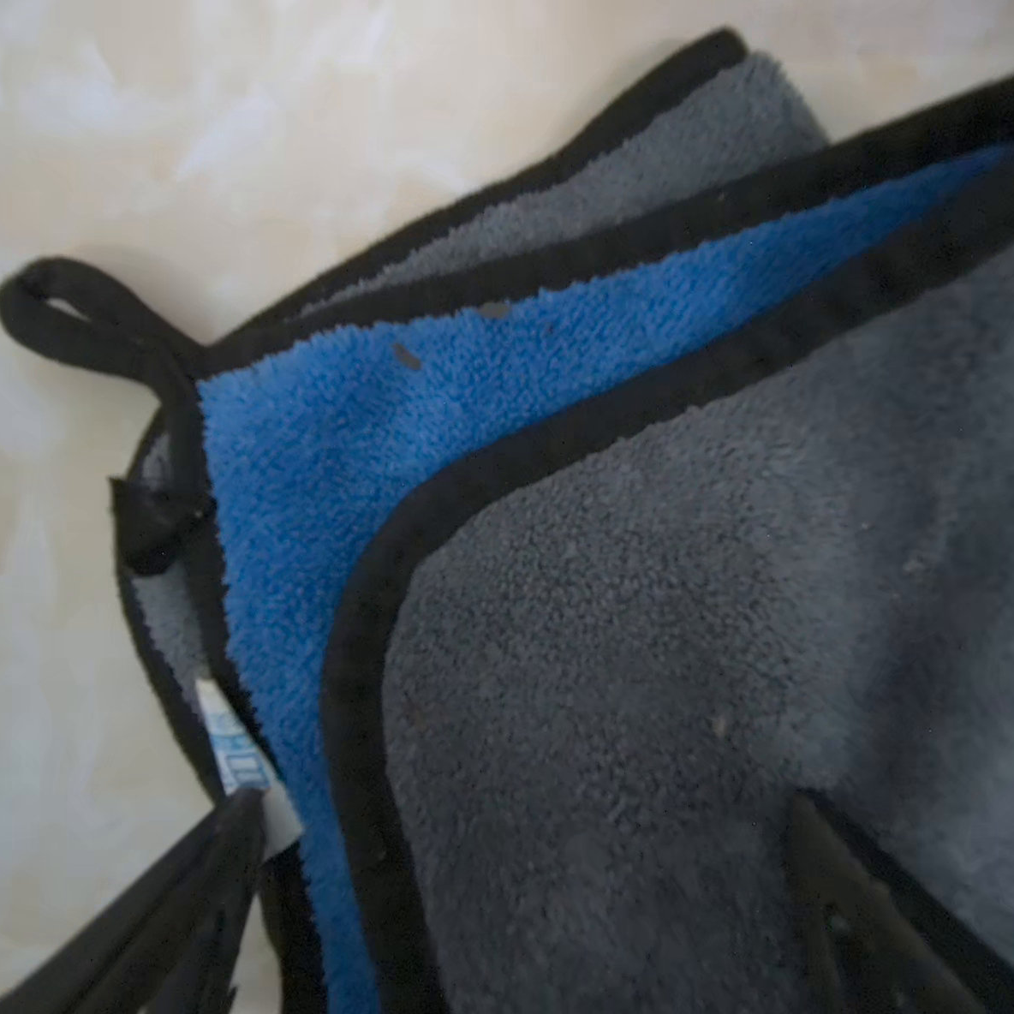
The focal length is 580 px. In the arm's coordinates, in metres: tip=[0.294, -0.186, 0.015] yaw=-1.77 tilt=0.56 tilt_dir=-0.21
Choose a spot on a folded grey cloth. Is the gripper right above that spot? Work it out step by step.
Folded grey cloth: pixel (688, 623)
Spot straight below the gripper: (526, 827)
Error right in the image ≈ 0.027 m
Error up in the image ≈ 0.032 m
Image right, in the arm's axes = (cos(yaw), sin(yaw)) = (cos(-1.77), sin(-1.77)) = (-0.198, -0.980)
Image up, in the arm's axes = (-sin(yaw), cos(yaw)) = (0.980, -0.198)
Move = error right × image right + error up × image up = 0.027 × (-0.198, -0.980) + 0.032 × (0.980, -0.198) = (0.026, -0.033) m
New position = tip + move = (0.294, -0.186) + (0.026, -0.033) = (0.320, -0.219) m
Distance to move = √(0.026² + (-0.033)²) = 0.042 m
Lined up (within 0.02 m)? 0.042 ≥ 0.02, so no
